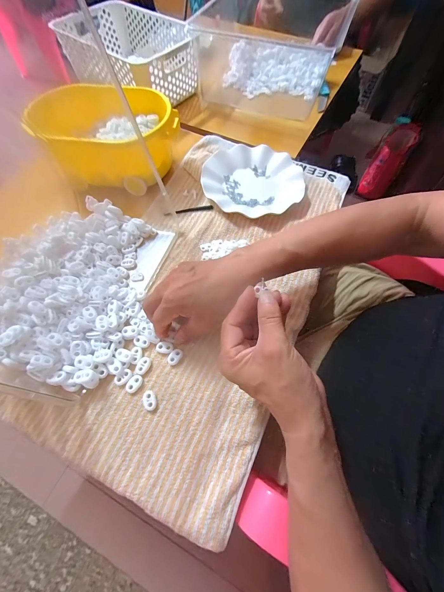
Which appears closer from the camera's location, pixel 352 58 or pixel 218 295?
pixel 218 295

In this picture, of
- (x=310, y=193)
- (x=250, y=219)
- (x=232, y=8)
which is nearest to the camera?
(x=250, y=219)

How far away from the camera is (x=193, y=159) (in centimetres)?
51.0

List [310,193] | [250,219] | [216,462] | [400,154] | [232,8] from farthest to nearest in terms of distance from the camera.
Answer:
1. [400,154]
2. [232,8]
3. [310,193]
4. [250,219]
5. [216,462]

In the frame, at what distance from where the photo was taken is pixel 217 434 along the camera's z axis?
293 mm

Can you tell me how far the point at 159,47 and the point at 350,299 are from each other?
2.669 ft

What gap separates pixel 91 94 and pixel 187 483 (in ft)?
2.115

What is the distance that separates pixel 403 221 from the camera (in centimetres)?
29.6

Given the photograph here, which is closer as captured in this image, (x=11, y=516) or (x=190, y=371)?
(x=190, y=371)

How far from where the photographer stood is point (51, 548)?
2.068ft

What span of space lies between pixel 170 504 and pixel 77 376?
172 millimetres

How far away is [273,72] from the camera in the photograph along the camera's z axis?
2.237 feet

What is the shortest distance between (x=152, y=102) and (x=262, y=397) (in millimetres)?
522

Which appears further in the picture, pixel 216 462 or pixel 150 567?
pixel 150 567

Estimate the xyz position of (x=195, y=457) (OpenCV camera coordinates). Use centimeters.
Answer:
(-2.9, 18.1, 28.3)

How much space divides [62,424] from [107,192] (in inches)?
15.76

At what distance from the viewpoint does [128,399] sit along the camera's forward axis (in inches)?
12.23

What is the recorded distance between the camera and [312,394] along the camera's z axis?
0.211m

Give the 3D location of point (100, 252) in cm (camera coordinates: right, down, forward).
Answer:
(-18.6, -6.7, 38.7)

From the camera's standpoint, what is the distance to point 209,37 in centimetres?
75.8

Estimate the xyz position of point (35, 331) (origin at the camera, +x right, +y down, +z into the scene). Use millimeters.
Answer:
(-228, 44, 308)

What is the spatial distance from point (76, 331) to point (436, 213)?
1.463ft

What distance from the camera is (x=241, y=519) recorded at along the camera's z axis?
0.263 meters
